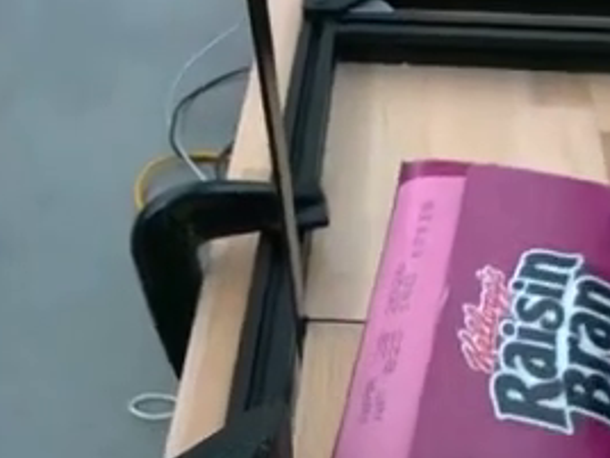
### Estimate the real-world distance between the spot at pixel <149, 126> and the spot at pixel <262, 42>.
I'd say 154.8 cm.

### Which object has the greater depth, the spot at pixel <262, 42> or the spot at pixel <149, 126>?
The spot at pixel <149, 126>, by depth.

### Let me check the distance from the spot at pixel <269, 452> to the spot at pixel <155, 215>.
About 22.4 cm, straight-line.

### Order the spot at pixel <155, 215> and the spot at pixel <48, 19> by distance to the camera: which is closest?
The spot at pixel <155, 215> is closest.

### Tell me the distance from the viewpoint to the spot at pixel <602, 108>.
Roughly 38.1 cm.

